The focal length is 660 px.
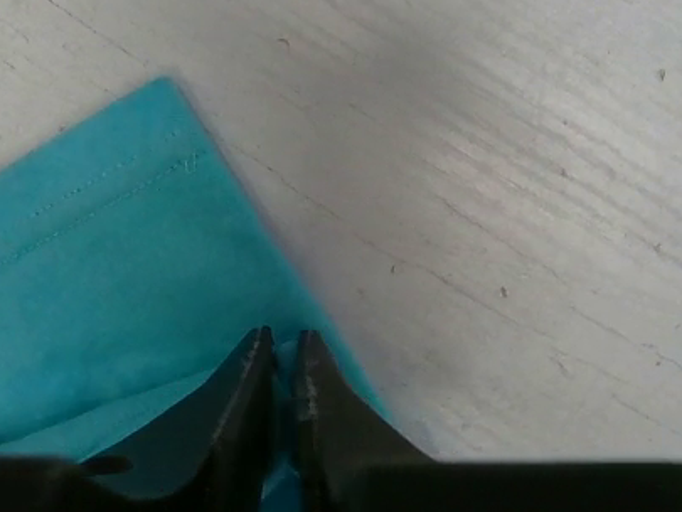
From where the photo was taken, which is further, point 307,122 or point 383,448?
point 307,122

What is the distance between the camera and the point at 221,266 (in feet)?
0.50

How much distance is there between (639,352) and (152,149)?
11.8cm

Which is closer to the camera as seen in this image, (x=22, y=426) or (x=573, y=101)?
(x=573, y=101)

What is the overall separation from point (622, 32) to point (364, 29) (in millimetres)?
52

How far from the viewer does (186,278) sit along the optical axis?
15.2cm

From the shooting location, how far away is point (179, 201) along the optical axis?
0.486 feet

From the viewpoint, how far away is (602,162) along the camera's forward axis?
5.57 inches

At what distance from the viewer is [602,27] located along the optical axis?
135 millimetres

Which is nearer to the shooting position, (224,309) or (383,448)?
(383,448)

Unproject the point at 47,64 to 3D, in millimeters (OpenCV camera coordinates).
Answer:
(-66, -43, 145)

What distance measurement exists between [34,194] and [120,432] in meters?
0.06

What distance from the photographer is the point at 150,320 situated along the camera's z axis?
155 mm

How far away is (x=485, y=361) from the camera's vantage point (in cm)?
15.4

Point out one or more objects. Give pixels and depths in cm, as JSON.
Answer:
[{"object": "teal cloth", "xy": [42, 305], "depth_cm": 15.5}]

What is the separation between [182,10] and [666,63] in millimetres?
100

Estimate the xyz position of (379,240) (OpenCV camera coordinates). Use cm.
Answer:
(0.8, -0.3, 14.9)

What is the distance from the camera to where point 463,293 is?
0.15 metres
